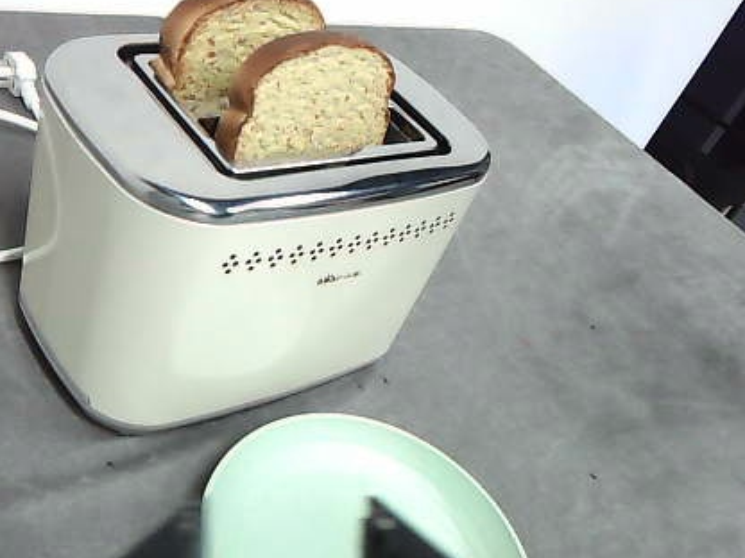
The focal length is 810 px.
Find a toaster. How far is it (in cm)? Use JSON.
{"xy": [197, 287], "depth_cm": 39.7}
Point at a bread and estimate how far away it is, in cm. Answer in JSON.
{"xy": [310, 95], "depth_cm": 41.7}
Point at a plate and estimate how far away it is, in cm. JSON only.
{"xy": [291, 489], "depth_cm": 49.2}
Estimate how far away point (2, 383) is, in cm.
49.0
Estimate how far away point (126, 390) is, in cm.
45.1
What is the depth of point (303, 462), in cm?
50.4
